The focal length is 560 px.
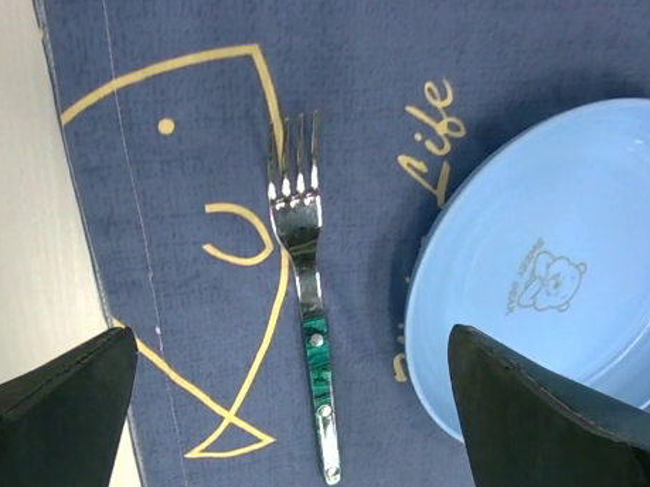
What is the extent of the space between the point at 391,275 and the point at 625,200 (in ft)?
0.441

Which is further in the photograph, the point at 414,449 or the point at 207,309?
the point at 414,449

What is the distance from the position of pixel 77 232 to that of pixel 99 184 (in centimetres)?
2.5

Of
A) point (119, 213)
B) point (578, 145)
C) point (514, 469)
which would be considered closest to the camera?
point (514, 469)

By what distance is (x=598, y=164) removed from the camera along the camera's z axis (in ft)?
0.956

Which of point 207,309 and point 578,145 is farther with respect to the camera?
point 578,145

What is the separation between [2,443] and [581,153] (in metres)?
0.281

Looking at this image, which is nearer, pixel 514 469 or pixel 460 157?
pixel 514 469

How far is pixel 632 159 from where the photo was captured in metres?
0.293

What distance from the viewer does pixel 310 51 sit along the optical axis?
0.764 ft

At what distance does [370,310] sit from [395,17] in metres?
0.138

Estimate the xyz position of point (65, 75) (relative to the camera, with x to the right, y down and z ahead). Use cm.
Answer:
(-9.9, -6.4, 20.8)

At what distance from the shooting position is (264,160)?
24.4 cm

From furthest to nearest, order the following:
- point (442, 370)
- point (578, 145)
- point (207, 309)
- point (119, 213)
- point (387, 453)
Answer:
point (387, 453), point (442, 370), point (578, 145), point (207, 309), point (119, 213)

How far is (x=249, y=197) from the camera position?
0.246 meters

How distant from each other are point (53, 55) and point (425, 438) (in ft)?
0.909

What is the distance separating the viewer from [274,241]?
25.6 centimetres

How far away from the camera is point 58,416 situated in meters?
0.097

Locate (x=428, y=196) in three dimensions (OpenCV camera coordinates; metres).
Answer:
(0.049, -0.023, 0.272)

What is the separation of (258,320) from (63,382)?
17.1 centimetres

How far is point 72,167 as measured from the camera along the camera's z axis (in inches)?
8.64

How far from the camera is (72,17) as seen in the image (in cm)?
20.2

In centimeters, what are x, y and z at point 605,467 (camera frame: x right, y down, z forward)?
(3.8, 3.0, 7.5)
